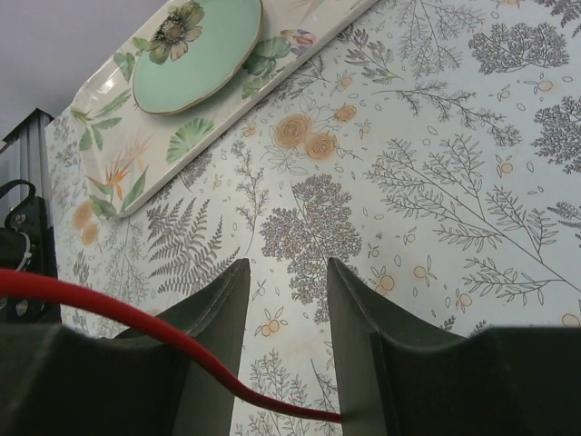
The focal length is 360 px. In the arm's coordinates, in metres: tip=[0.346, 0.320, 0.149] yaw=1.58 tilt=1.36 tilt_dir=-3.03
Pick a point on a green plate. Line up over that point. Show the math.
Green plate: at (206, 38)
Spot straight below the gripper: (367, 322)
Offset right in the image ≈ -0.167 m
Offset up in the image ≈ 0.363 m
Image right, in the arm's axes = (cos(yaw), sin(yaw)) = (cos(1.58), sin(1.58)) = (-0.009, 1.000)
Image up, in the arm's axes = (-sin(yaw), cos(yaw)) = (-1.000, -0.009)
Move = offset right × image right + offset up × image up = -0.167 × (-0.009, 1.000) + 0.363 × (-1.000, -0.009) = (-0.361, -0.170) m
Target = tip + move = (0.346, 0.320) + (-0.361, -0.170) = (-0.015, 0.150) m
Length of the move = √((-0.361)² + (-0.170)²) = 0.399 m
Lined up before moving (within 0.02 m)? 0.399 ≥ 0.02, so no
